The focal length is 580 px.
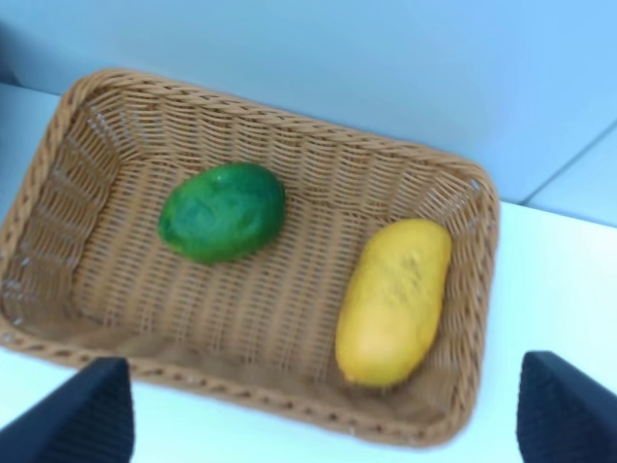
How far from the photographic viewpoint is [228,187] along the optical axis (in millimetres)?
377

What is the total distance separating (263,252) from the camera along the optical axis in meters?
0.430

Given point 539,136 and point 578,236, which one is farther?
point 578,236

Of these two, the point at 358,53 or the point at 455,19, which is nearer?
the point at 455,19

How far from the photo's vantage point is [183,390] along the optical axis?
334 mm

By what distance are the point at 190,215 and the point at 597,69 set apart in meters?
0.244

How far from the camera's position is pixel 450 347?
36.7cm

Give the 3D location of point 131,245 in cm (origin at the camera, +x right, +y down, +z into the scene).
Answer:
(-12.6, 1.0, 42.0)

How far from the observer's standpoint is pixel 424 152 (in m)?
0.402

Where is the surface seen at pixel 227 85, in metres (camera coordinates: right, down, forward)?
(-0.056, -0.100, 0.404)

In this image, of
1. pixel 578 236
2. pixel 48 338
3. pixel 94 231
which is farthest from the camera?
pixel 578 236

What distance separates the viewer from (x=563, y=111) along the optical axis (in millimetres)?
342

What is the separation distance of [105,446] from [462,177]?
338mm

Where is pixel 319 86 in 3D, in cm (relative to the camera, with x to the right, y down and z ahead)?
(0.7, -9.3, 37.8)

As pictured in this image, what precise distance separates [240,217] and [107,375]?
0.271m

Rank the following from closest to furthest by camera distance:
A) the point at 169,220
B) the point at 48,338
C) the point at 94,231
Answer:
the point at 48,338 < the point at 169,220 < the point at 94,231

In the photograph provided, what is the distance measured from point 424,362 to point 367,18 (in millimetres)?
216

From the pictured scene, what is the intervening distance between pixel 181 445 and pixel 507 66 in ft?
0.998

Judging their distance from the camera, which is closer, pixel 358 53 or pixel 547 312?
pixel 358 53

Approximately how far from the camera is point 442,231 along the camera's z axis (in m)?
0.399

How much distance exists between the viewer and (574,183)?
0.420 m

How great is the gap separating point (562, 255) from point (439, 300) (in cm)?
15.0

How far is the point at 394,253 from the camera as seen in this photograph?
376mm
